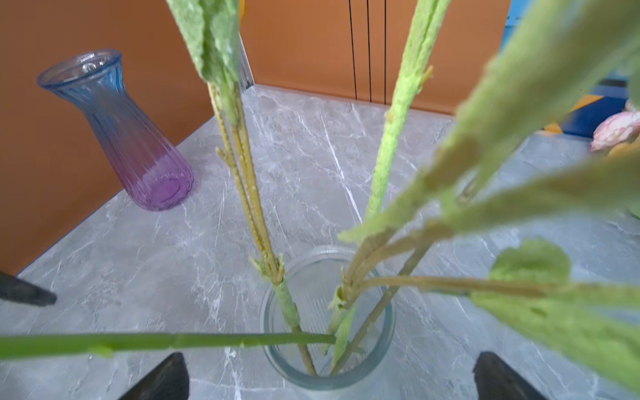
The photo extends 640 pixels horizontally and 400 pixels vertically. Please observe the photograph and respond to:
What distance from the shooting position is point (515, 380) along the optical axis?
0.246 ft

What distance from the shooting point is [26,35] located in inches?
18.34

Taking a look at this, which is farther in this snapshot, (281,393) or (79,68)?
(79,68)

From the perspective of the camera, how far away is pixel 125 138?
1.428 ft

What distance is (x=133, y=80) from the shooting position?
1.995 ft

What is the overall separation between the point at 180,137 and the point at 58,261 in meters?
0.349

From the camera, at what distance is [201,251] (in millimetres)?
443

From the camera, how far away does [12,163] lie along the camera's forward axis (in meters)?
0.491

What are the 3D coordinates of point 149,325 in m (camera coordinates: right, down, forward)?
(-0.216, 0.150, 0.379)

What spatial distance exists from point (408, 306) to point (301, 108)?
482 mm

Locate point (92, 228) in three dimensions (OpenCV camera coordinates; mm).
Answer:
(-391, 46, 518)

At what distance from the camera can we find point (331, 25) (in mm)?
608

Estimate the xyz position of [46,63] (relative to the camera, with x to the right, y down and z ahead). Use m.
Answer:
(-0.447, -0.210, 0.494)

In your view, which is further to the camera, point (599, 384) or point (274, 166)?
point (274, 166)

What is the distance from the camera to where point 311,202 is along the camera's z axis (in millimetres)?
471

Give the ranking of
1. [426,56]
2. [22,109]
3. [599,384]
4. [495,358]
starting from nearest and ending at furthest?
[495,358] < [426,56] < [599,384] < [22,109]

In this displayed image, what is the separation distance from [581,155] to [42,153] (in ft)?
2.921

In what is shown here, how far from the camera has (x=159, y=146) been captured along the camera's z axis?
48.0cm

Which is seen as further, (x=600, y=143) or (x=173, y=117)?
(x=173, y=117)

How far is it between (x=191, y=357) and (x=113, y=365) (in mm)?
97

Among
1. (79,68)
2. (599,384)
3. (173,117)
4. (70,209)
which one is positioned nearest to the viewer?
(599,384)

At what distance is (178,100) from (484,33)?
64.9cm

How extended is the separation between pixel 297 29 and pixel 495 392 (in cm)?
71.2
